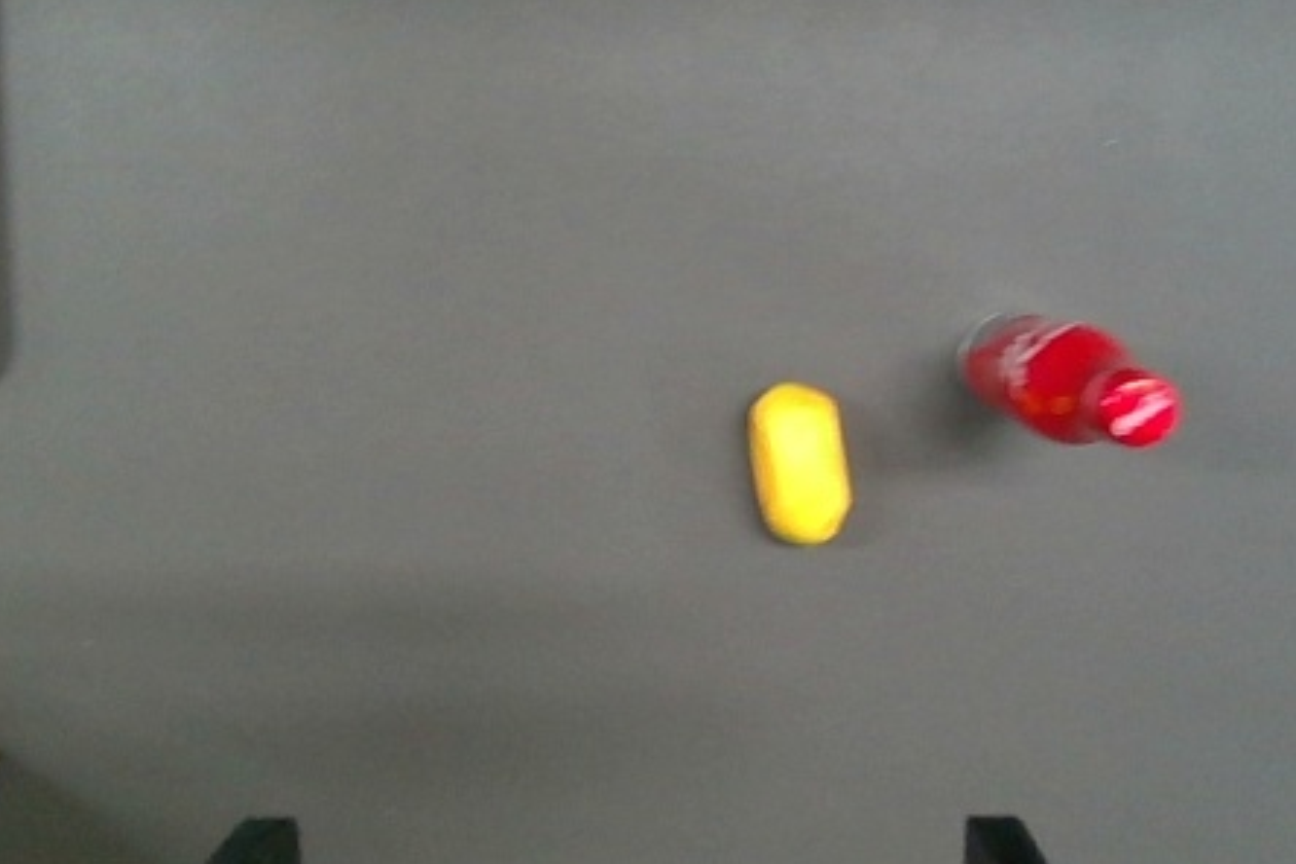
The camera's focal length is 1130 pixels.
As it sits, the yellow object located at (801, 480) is 5cm tall.
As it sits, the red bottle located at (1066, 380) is 18cm tall.
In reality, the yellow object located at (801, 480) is 4cm wide.
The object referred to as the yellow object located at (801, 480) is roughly 8cm long.
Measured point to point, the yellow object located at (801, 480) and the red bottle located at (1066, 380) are 15cm apart.
